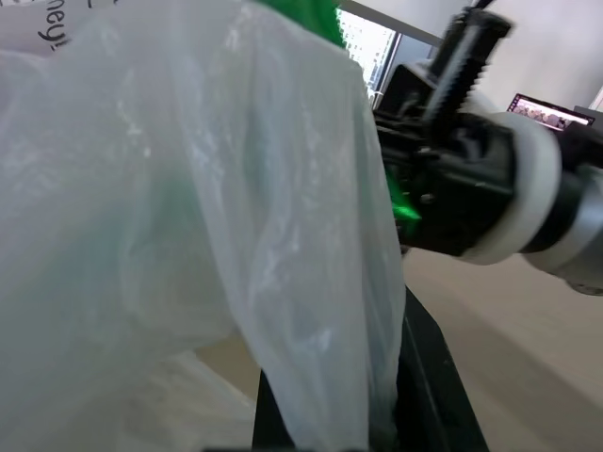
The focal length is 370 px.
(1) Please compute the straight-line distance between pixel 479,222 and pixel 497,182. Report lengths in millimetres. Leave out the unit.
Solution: 16
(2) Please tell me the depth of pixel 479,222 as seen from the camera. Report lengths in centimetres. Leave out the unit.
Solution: 13.4
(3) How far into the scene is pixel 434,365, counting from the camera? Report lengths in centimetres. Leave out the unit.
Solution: 6.3
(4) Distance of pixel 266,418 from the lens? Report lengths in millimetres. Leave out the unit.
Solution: 63
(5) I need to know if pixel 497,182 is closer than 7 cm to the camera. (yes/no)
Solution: no
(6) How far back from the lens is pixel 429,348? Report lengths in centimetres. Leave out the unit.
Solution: 6.5
